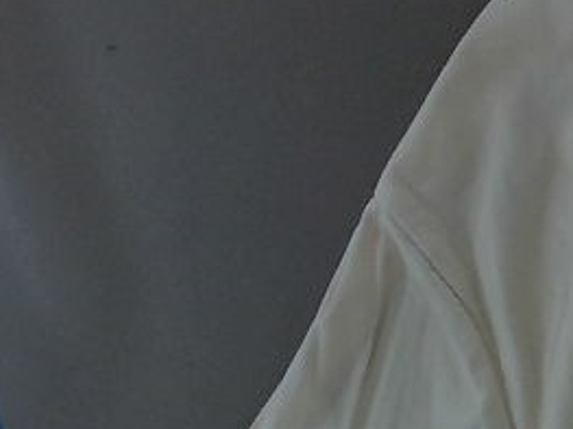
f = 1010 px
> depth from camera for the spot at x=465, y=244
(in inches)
12.9
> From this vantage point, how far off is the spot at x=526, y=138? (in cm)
31.8
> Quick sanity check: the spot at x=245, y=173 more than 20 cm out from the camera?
Yep
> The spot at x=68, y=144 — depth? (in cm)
42.9
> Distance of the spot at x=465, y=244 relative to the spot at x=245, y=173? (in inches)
3.7
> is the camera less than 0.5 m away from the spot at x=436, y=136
Yep
